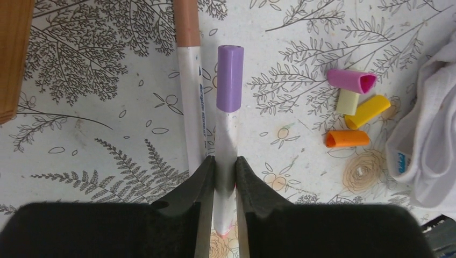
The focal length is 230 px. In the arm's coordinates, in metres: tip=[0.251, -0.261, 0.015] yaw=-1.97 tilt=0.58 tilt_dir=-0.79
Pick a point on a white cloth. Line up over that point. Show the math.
White cloth: pixel (425, 131)
Where the gripper would land: (225, 161)
Error right in the image ≈ 0.146 m
Error up in the image ≈ 0.013 m
Image right, in the arm's axes = (cos(yaw), sin(yaw)) = (cos(-1.97), sin(-1.97)) = (-0.389, -0.921)
Image up, in the arm's axes = (-sin(yaw), cos(yaw)) = (0.921, -0.389)
Move = error right × image right + error up × image up = 0.146 × (-0.389, -0.921) + 0.013 × (0.921, -0.389) = (-0.045, -0.140) m
Target = tip + move = (0.251, -0.261) + (-0.045, -0.140) = (0.206, -0.401) m
Length of the move = √((-0.045)² + (-0.140)²) = 0.147 m
Already lined up (within 0.02 m)? 0.147 ≥ 0.02, so no
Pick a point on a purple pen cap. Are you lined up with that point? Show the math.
Purple pen cap: pixel (354, 80)
Where the gripper would land: (225, 161)
Error right in the image ≈ 0.073 m
Error up in the image ≈ 0.051 m
Image right, in the arm's axes = (cos(yaw), sin(yaw)) = (cos(-1.97), sin(-1.97)) = (-0.389, -0.921)
Image up, in the arm's axes = (-sin(yaw), cos(yaw)) = (0.921, -0.389)
Move = error right × image right + error up × image up = 0.073 × (-0.389, -0.921) + 0.051 × (0.921, -0.389) = (0.019, -0.087) m
Target = tip + move = (0.251, -0.261) + (0.019, -0.087) = (0.270, -0.348) m
Length of the move = √(0.019² + (-0.087)²) = 0.089 m
Lined up (within 0.02 m)? 0.089 ≥ 0.02, so no
